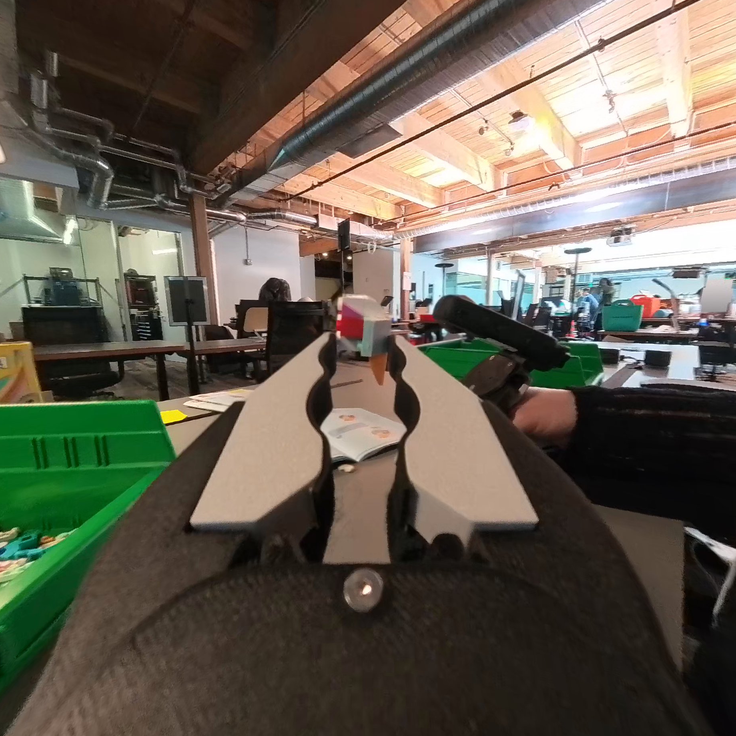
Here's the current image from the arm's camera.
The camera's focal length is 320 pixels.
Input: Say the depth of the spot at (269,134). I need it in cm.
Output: 421.6 centimetres
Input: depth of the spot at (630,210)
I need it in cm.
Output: 491.7 centimetres
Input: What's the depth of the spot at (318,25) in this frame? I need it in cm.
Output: 239.9 centimetres
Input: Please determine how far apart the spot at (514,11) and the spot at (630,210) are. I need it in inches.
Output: 171.5 inches
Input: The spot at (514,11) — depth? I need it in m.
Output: 1.903 metres
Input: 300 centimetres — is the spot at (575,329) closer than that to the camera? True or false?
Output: False
